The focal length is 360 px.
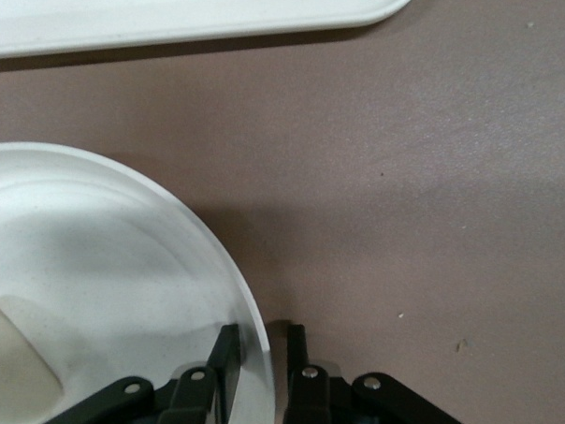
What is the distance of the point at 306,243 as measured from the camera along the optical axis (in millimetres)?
162

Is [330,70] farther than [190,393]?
Yes

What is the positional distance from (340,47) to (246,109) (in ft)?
0.16

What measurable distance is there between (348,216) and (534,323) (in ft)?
0.31

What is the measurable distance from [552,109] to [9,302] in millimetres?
254

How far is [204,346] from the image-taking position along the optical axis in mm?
159

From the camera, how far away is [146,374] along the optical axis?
0.535ft

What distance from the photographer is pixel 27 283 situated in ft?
0.54

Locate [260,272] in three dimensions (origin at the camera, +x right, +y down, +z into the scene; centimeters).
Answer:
(-1.0, 2.8, 16.5)

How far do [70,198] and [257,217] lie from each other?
81 millimetres

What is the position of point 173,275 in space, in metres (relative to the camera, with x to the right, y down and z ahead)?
(-0.048, 0.028, 0.159)

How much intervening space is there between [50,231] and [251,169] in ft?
0.31

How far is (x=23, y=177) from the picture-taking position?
0.15 metres

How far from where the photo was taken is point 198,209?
0.17m

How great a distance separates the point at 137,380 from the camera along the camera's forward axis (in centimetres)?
11.3

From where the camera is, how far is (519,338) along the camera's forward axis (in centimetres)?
15.7

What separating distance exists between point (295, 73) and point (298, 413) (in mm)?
130

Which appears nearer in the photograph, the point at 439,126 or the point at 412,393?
the point at 412,393

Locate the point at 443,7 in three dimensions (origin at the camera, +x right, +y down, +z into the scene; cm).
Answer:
(6.9, -8.7, 15.2)

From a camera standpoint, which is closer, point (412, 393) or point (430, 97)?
point (412, 393)

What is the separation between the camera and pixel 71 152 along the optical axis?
0.14 metres
